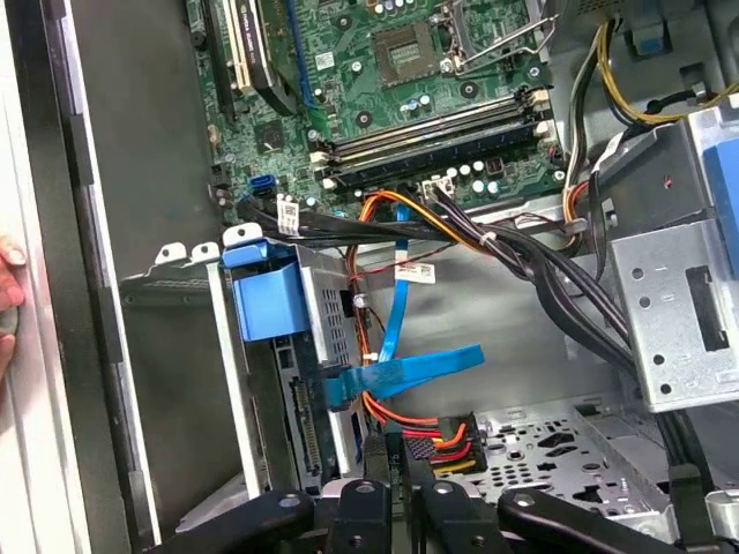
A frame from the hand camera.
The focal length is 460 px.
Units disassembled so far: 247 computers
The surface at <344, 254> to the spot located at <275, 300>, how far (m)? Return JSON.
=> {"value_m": 0.109}
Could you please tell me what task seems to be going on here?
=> Working inside an open desktop computer
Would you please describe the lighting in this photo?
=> Bright enough to see clearly
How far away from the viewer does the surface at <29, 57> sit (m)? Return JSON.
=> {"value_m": 0.194}
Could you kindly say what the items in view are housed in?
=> A grey metal case
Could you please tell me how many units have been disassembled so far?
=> 247 computers
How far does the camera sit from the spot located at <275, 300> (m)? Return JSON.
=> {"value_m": 0.187}
